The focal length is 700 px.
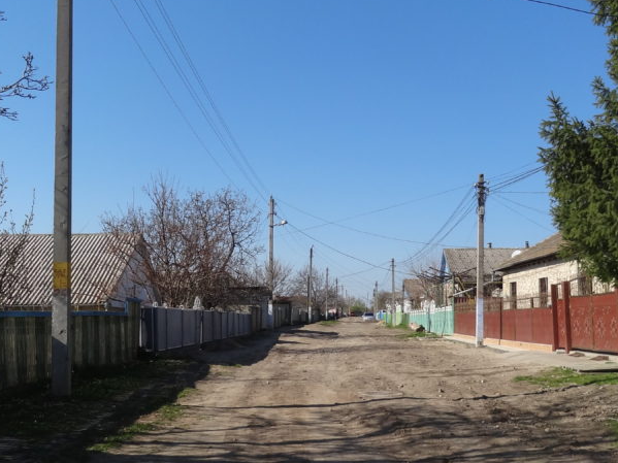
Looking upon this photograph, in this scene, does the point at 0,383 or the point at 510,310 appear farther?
the point at 510,310

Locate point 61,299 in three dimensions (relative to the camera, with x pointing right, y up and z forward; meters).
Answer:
(-3.86, -1.07, 11.06)

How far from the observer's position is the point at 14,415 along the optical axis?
9325 mm

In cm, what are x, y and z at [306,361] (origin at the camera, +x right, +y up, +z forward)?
(-5, -394, 2106)

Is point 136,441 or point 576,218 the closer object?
point 136,441

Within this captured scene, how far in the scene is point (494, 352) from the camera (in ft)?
78.8

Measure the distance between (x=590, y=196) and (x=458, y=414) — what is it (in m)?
4.62

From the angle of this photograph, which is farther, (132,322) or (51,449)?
(132,322)

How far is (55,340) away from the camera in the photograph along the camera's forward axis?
11.0 meters

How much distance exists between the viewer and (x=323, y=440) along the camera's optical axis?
8.23 metres

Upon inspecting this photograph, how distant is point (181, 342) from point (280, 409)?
1298 cm

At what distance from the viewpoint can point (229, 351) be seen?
2633cm

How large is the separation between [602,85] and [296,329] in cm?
4523

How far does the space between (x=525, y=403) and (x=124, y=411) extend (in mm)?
6201

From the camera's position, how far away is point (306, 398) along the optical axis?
39.2 feet

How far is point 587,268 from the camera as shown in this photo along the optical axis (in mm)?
13013

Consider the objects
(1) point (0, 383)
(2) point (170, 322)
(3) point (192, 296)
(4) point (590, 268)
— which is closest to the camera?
(1) point (0, 383)

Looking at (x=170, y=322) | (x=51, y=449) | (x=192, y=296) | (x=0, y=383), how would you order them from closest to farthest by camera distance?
(x=51, y=449)
(x=0, y=383)
(x=170, y=322)
(x=192, y=296)

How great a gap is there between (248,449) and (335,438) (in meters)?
1.20

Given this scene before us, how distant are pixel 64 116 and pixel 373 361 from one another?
1272 centimetres

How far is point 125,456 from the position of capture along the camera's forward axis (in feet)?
23.9

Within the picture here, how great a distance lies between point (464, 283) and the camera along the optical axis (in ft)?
174

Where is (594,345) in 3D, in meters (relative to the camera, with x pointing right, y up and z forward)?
(7.36, -2.95, 17.61)
